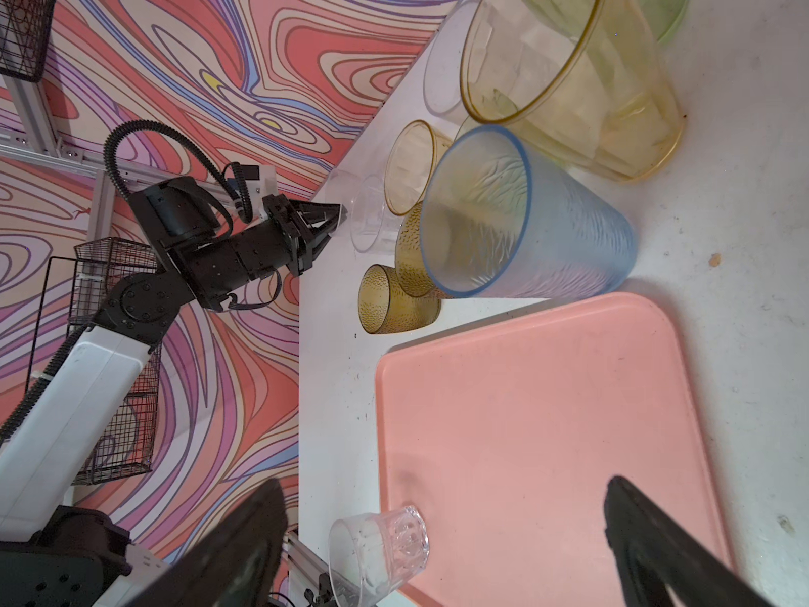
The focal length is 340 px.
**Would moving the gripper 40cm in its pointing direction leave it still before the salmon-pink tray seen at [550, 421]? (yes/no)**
no

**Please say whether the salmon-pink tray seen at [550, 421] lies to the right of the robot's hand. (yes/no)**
yes

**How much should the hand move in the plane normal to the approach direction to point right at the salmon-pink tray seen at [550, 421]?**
right 9.0cm and down 12.3cm

